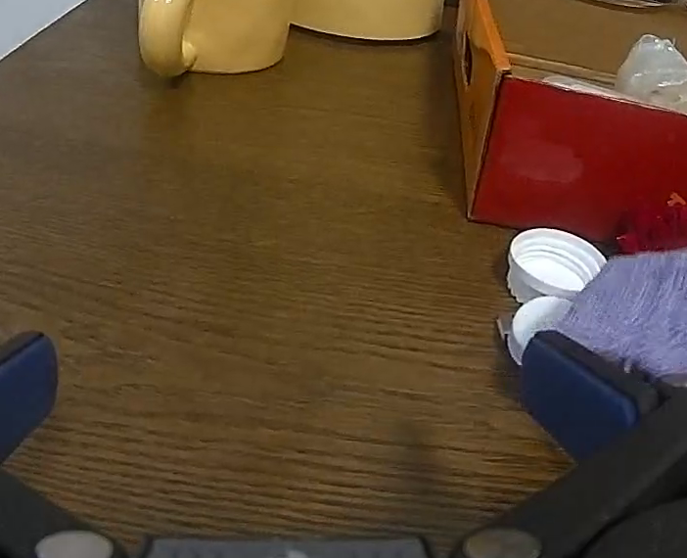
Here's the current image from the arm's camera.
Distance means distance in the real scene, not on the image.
Operator: How far apart, point to point, are the point at (50, 252) and the point at (325, 521)?
Robot: roughly 15.1cm
Operator: Estimate the camera's range to the point at (243, 491).
Robot: It's 19.8cm away.
Operator: what is distance of the point at (325, 521) to the camera
Robot: Close to 19.4cm.
Operator: Please compare the point at (638, 394) and the point at (220, 295) and say which is nearer to the camera.
Robot: Closer: the point at (638, 394)
Operator: how far apart the point at (220, 295) and the point at (361, 204)
Robot: 9.0cm
Operator: Find the distance between the point at (100, 184) and the camera.
Robot: Roughly 30.9cm from the viewpoint.
Operator: From where this photo was taken, how far away is the point at (50, 252)?
Robot: The point at (50, 252) sits about 26.6cm away.
Operator: how far away is the point at (361, 204) from the camera in this shot
Robot: Roughly 32.5cm.
